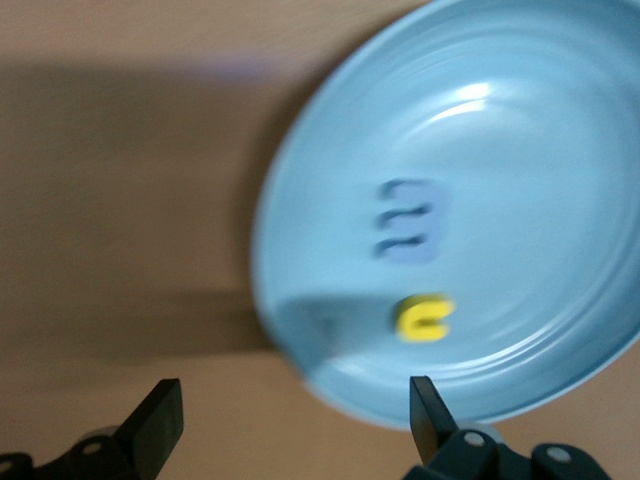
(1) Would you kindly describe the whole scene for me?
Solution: A shiny blue plate rests on a tan surface, with a small yellow letter-like piece and a bluish-purple piece with three prongs on it. Black gripper fingers show at the bottom edge, and a broad shadow falls across the left side. The image is somewhat blurry.
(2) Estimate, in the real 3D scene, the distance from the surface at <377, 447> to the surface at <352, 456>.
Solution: roughly 0.6 in
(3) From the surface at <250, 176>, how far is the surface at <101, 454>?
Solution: roughly 4.0 in
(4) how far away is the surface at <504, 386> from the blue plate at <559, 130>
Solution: roughly 5.1 in
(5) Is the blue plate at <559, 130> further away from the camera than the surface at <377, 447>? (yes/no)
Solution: no
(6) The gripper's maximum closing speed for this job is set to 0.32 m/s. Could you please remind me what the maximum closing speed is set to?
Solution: 0.32 m/s
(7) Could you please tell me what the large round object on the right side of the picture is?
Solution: A blue plate
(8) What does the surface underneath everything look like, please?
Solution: A plain tan or light brown surface
